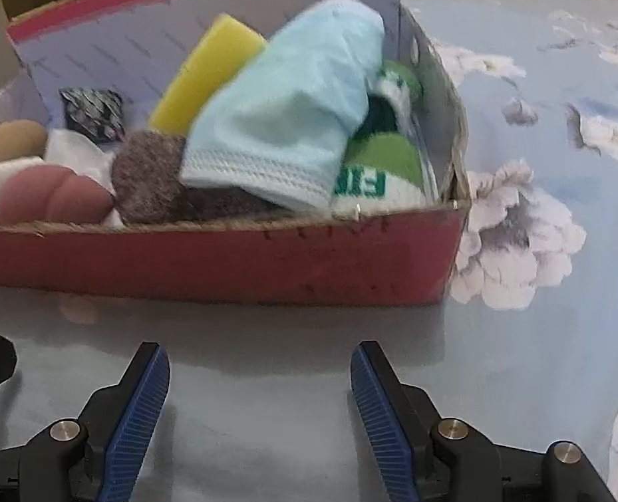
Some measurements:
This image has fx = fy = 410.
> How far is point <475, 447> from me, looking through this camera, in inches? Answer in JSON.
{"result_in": 2.9}
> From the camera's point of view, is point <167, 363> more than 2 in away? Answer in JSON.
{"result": true}
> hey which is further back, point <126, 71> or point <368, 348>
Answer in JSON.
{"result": "point <126, 71>"}
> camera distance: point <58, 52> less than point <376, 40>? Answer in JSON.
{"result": false}
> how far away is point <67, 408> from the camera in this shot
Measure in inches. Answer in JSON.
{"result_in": 5.0}
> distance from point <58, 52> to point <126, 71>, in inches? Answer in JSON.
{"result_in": 2.2}
